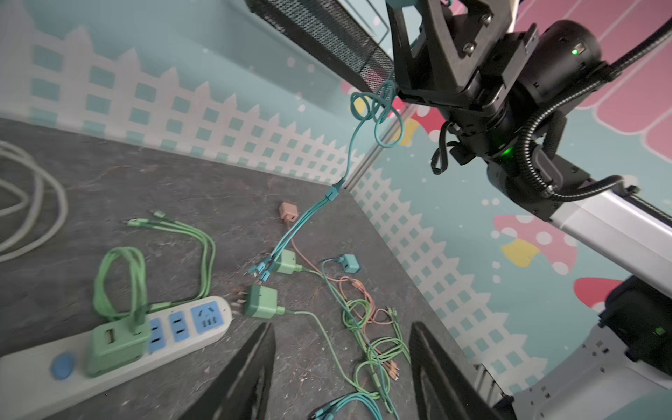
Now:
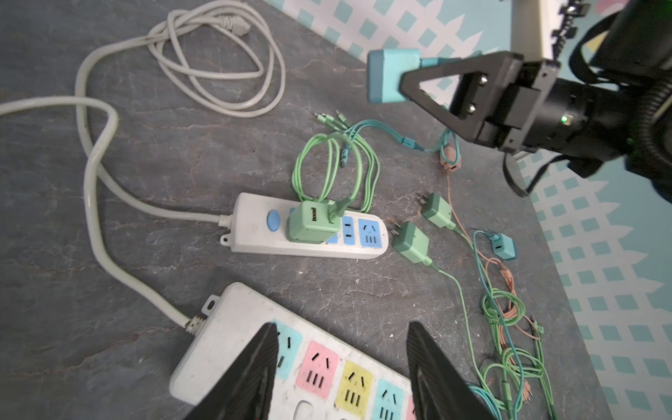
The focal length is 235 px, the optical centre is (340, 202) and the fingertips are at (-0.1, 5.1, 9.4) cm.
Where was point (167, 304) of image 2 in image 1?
out of view
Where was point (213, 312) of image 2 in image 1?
out of view
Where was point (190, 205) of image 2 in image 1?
out of view
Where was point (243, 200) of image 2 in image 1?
[6, 364]
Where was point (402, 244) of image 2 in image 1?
[250, 308]
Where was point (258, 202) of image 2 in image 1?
[34, 356]
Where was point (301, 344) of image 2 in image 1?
out of view
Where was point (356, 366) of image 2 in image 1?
out of view
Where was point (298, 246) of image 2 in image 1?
[107, 378]
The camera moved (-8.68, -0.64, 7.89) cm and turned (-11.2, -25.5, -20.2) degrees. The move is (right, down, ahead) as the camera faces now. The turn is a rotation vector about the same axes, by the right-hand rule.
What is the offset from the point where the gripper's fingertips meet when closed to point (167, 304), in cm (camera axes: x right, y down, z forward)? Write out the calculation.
Same point in image 1: out of view, so can't triangulate
Depth by eye: about 18.7 cm
Right of the camera: about -13.8 cm
Down from the camera: about 7.6 cm
From the fingertips = (right, down, depth) - fingertips = (-13.8, 7.6, 18.7) - (-0.1, 5.1, 9.4) = (-13.7, 2.5, 9.3) cm
Between the fingers? no
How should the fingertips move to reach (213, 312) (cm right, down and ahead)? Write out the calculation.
Same point in image 1: out of view, so can't triangulate
Depth by eye: about 18.8 cm
Right of the camera: about -10.2 cm
Down from the camera: about 8.2 cm
From the fingertips = (right, down, depth) - fingertips = (-10.2, 8.2, 18.8) - (-0.1, 5.1, 9.4) = (-10.1, 3.1, 9.4) cm
Between the fingers? no
